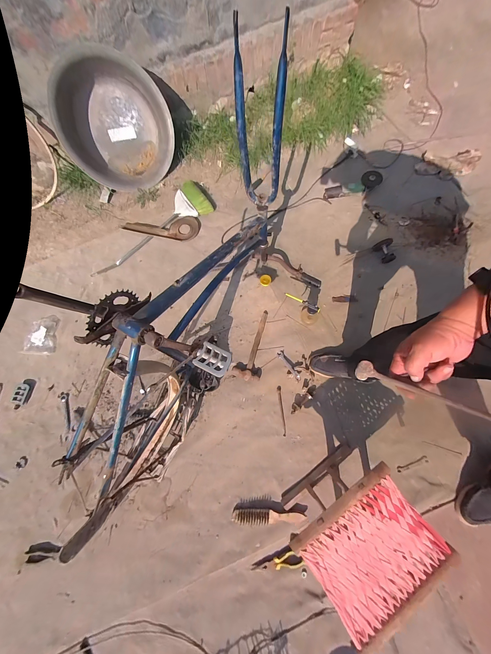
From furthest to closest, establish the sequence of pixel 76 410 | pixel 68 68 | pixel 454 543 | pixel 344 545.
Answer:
pixel 68 68, pixel 76 410, pixel 454 543, pixel 344 545

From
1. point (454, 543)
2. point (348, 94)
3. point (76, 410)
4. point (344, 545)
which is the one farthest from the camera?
point (348, 94)

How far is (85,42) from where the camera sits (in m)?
1.10

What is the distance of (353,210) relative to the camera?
3.985 ft

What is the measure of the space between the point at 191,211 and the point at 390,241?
3.362 ft

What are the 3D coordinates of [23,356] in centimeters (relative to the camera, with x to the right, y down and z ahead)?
(-103.5, 13.7, 107.9)

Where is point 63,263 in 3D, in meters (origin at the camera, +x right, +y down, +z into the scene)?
(-0.988, -0.346, 1.256)

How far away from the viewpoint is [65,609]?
76.7cm

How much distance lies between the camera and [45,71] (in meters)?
1.12

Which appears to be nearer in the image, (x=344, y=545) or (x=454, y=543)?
(x=344, y=545)

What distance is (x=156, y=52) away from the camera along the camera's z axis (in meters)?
1.25

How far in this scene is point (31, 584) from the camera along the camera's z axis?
31.07 inches

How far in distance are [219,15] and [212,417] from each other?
2.10m

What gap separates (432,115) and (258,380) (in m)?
1.75

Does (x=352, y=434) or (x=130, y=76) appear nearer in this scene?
(x=352, y=434)

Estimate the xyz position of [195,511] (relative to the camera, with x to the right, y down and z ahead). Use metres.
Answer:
(-0.185, 0.685, 0.857)

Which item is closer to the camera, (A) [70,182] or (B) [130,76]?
(B) [130,76]

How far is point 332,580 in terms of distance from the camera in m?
0.55

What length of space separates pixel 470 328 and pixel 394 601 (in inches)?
25.56

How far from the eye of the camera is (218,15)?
1.26 metres

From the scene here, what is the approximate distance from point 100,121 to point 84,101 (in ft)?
0.32

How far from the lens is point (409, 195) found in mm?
1175

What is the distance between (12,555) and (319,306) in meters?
1.51
